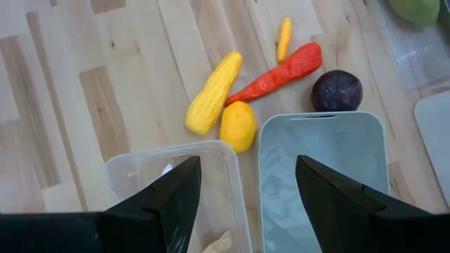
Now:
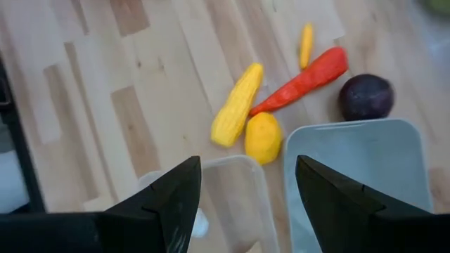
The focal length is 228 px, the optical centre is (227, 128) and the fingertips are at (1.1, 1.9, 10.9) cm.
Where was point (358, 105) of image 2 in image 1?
[330, 99]
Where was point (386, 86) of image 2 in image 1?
[355, 82]
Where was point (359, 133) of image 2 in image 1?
[330, 124]
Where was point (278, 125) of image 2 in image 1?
[253, 114]
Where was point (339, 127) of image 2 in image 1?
[311, 118]
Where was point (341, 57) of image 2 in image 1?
[317, 53]
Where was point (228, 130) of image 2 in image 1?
[203, 117]
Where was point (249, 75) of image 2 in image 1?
[227, 62]
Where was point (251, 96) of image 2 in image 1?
[228, 84]
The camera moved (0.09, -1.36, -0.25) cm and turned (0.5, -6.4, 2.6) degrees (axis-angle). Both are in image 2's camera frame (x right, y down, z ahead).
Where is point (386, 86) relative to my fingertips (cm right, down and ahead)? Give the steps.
Match in image 1: (355, 82)
Lens distortion: small
Corrected for the turn = (355, 82) rotated by (-0.5, 6.4, -2.6) degrees = (388, 74)
Shift in y = 74 − 86 = -12 px
Pixels from centre = 74 − 128 = -54 px
Depth = (focal length × move down − pixels from centre × move ahead) / shift = (228 × (-1.36) − (-54) × (-0.25)) / (-12) = (-310.08 − 13.5) / (-12) = -323.58 / (-12) = 27.0 cm
Right of the camera ≈ 19.1 cm
Down from the camera ≈ -5.1 cm
Offset = (right, down, depth) − fingertips = (19.1, -5.1, 27.0) − (1.1, 1.9, 10.9) = (18.0, -7.0, 16.1) cm
Between the fingers? no
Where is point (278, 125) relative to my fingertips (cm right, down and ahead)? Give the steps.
Match in image 1: (253, 114)
Lens distortion: small
Corrected for the turn = (253, 114) rotated by (-0.5, 6.4, -2.6) degrees = (279, 114)
Shift in y = 114 − 125 = -11 px
Pixels from centre = 114 − 128 = -14 px
Depth = (focal length × move down − pixels from centre × move ahead) / shift = (228 × (-1.36) − (-14) × (-0.25)) / (-11) = (-310.08 − 3.5) / (-11) = -313.58 / (-11) = 28.5 cm
Right of the camera = (x − centre x) × depth / focal length = (278 − 227) × 28.5 / 228 = 6.4 cm
Down from the camera = (y − centre y) × depth / focal length = (125 − 128) × 28.5 / 228 = -0.4 cm
Offset = (right, down, depth) − fingertips = (6.4, -0.4, 28.5) − (1.1, 1.9, 10.9) = (5.3, -2.3, 17.6) cm
Between the fingers? no
